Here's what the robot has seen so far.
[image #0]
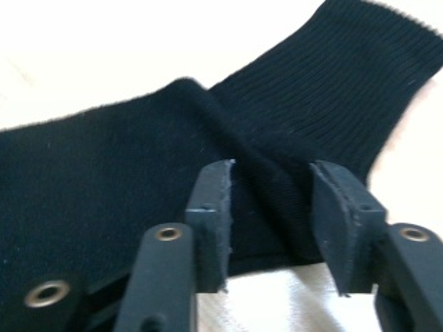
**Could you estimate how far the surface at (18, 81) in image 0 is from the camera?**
About 17 cm

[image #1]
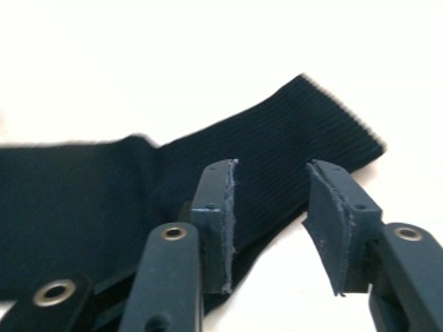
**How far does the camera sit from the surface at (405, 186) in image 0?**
About 12 cm

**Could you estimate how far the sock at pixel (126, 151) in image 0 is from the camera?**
About 12 cm

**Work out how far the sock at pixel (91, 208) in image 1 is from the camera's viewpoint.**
About 16 cm

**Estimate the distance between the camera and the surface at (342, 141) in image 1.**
About 16 cm

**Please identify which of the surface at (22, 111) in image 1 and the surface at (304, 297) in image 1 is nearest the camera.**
The surface at (304, 297) in image 1

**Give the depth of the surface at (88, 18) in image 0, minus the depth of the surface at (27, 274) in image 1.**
6 cm

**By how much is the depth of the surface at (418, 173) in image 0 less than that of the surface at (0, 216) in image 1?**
4 cm

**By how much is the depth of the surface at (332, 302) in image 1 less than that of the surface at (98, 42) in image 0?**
6 cm

